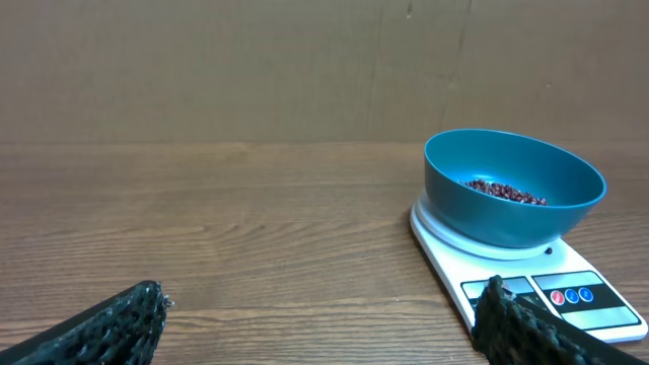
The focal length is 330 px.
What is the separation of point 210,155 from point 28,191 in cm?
24.3

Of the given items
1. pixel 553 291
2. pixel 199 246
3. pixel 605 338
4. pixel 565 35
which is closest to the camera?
pixel 605 338

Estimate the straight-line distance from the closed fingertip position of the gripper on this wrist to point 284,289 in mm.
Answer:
229

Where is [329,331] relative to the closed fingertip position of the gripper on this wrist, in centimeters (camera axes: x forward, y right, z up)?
(17.9, 0.3, -9.0)

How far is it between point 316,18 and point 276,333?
17.98 inches

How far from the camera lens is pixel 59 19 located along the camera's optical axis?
19.00 inches

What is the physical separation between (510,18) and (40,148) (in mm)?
823

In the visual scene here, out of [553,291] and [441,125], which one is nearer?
[553,291]

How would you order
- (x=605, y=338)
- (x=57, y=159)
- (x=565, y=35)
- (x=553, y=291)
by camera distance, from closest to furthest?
(x=605, y=338)
(x=553, y=291)
(x=57, y=159)
(x=565, y=35)

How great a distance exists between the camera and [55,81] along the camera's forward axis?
1.716 ft

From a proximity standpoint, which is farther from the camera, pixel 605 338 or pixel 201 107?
pixel 201 107

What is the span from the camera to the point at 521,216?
0.275m

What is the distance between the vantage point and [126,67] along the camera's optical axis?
52.4cm

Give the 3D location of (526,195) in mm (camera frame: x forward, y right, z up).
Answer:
(380, 233, -14)

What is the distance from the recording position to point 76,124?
56.0cm

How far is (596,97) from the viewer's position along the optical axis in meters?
0.636

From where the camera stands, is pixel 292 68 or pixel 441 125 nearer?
pixel 292 68

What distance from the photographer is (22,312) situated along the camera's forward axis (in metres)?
0.278

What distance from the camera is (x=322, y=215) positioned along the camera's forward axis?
1.365ft

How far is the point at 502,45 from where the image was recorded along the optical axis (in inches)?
22.31

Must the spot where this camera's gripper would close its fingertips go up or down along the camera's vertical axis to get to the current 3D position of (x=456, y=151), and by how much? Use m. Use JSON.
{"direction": "up", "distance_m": 0.073}

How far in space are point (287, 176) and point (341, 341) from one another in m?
0.279

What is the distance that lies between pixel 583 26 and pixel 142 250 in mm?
759

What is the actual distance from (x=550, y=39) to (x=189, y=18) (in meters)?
0.605

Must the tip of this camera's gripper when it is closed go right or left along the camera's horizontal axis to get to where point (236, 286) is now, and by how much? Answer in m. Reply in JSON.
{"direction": "left", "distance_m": 0.084}

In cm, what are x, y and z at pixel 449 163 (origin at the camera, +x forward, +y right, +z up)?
(40.7, 15.3, 2.4)

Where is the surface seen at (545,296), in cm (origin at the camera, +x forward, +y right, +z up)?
(29.0, 19.5, -10.1)
